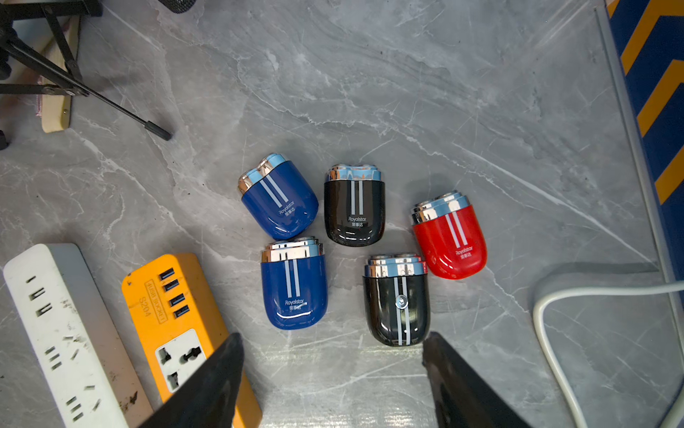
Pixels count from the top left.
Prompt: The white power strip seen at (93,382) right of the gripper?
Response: no

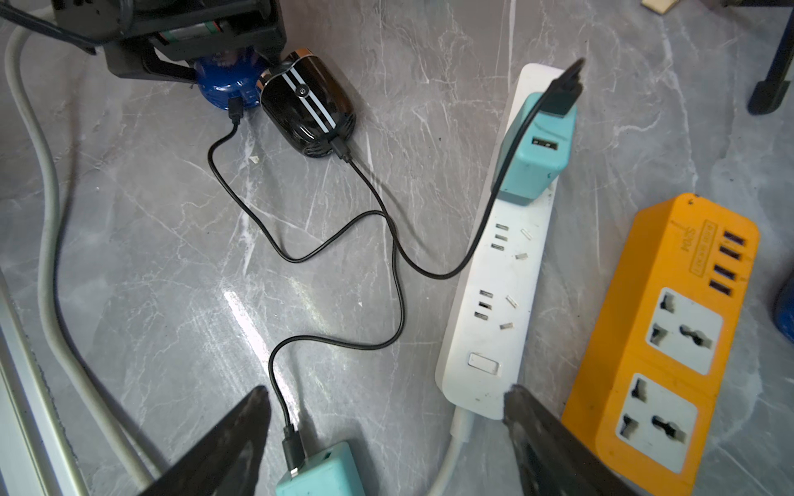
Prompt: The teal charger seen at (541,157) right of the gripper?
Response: yes

